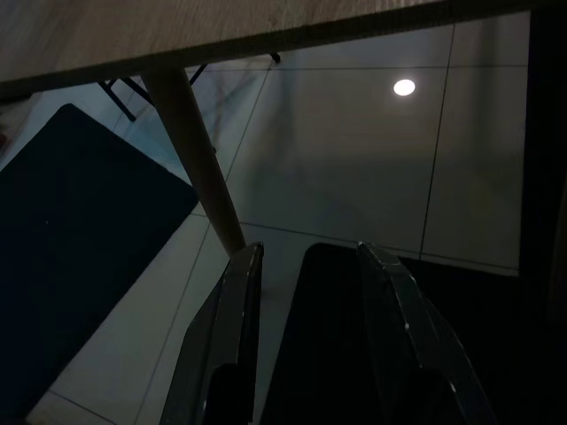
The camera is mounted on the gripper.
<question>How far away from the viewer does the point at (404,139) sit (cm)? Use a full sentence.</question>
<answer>The distance between the lens and the point at (404,139) is 92.1 cm.</answer>
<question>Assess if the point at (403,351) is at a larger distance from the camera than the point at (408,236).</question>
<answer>no</answer>
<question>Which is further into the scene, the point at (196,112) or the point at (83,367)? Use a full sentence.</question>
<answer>For the point at (196,112) versus the point at (83,367), the deeper object is the point at (83,367).</answer>
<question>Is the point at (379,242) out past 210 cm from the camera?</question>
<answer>no</answer>
